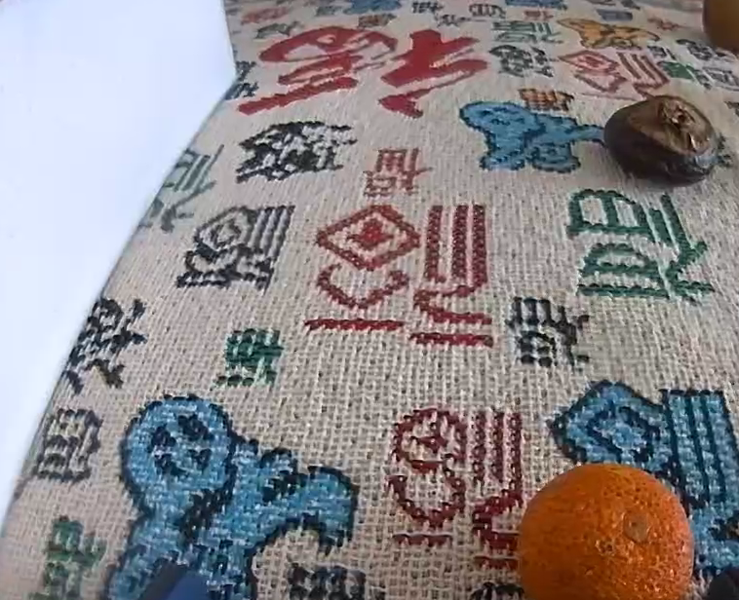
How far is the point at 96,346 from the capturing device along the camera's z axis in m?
0.17

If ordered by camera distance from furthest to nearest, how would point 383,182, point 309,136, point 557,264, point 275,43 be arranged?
point 275,43, point 309,136, point 383,182, point 557,264

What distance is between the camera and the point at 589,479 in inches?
3.76

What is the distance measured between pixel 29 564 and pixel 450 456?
105 millimetres

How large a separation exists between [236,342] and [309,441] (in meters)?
0.04

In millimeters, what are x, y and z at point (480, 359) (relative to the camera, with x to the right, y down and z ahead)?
(27, 15, 146)

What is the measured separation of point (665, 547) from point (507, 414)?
5.3 cm

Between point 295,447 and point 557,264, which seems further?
point 557,264

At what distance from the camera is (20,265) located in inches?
5.66

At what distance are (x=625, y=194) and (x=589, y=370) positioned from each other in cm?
8.2

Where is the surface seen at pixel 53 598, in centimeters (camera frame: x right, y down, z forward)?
(-7.5, 6.3, 11.1)

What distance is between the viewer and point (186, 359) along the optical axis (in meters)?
0.16

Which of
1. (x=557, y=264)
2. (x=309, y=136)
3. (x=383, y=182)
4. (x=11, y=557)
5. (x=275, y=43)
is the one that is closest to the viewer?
(x=11, y=557)

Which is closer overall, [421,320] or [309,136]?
[421,320]

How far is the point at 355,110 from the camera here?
0.825ft

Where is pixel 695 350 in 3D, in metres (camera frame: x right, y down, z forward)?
(0.084, 0.011, 0.139)

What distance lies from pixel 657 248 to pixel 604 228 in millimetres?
18

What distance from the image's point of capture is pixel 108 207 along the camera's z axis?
0.618ft

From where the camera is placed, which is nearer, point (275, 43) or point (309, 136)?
point (309, 136)

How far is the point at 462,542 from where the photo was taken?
4.41 inches

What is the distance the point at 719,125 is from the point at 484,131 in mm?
105

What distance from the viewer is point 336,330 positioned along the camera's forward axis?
0.519ft

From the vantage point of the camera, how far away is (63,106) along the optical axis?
6.20 inches
